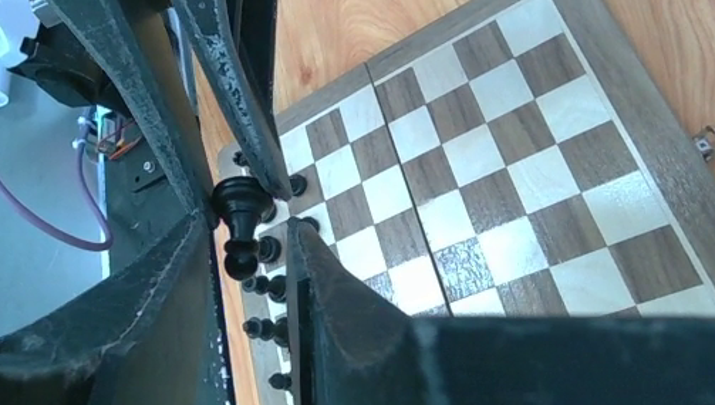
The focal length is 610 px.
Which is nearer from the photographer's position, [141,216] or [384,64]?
[384,64]

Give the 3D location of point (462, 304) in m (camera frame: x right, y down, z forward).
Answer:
(0.057, 0.056, 0.357)

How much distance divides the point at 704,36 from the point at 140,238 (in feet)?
1.449

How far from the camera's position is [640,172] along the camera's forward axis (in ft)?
1.084

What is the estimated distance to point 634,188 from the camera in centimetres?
33.0

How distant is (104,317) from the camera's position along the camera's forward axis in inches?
3.26

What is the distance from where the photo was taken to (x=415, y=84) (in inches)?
15.98

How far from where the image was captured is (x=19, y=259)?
62.6cm

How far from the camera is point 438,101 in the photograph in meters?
0.395

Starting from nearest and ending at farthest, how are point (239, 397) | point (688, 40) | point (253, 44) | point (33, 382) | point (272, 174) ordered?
point (33, 382), point (272, 174), point (253, 44), point (688, 40), point (239, 397)

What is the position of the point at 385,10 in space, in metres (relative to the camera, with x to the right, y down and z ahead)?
(0.021, -0.147, 0.465)

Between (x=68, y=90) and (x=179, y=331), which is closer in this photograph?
(x=179, y=331)

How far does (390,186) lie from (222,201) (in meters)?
0.259

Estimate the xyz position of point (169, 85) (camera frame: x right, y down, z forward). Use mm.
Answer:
(-45, -28, 140)

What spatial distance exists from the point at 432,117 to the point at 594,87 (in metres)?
0.093

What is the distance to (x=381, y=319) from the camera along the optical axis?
0.085m

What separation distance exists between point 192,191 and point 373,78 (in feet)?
0.975

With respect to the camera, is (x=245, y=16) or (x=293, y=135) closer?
(x=245, y=16)

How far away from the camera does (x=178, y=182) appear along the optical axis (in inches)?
5.64

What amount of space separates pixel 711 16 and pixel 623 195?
116 mm

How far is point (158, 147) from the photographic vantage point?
14.0cm

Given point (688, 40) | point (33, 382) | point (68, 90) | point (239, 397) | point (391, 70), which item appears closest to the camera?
point (33, 382)

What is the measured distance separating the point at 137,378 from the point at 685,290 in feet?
0.970
